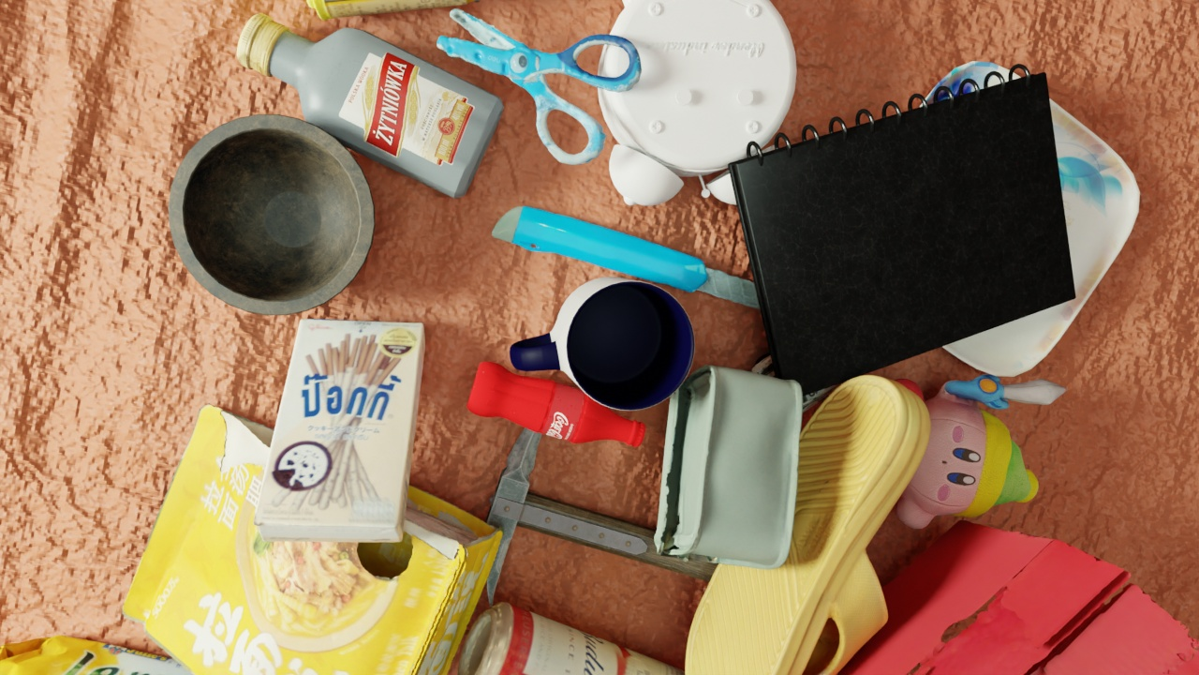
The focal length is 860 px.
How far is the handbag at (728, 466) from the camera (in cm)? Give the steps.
Endpoints: (741, 369), (720, 563)
Physical size: about 12.6 cm
Size in pixels = sqrt((741 - 720)^2 + (563 - 369)^2) = 195 px
Depth = focal length * physical size / size in pixels = 860 * 12.6 / 195 = 55.6 cm
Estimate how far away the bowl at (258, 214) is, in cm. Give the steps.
Endpoints: (168, 214), (374, 214)
Physical size: about 13.2 cm
Size in pixels = 374 - 168 = 206 px
Depth = focal length * physical size / size in pixels = 860 * 13.2 / 206 = 55.1 cm
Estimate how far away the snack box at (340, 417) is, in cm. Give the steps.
Endpoints: (349, 320), (324, 541)
Physical size: about 13.9 cm
Size in pixels = sqrt((349 - 324)^2 + (541 - 320)^2) = 222 px
Depth = focal length * physical size / size in pixels = 860 * 13.9 / 222 = 53.8 cm
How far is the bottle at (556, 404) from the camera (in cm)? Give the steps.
Endpoints: (472, 385), (643, 436)
Physical size: about 11.9 cm
Size in pixels = sqrt((643 - 472)^2 + (436 - 385)^2) = 178 px
Depth = focal length * physical size / size in pixels = 860 * 11.9 / 178 = 57.5 cm
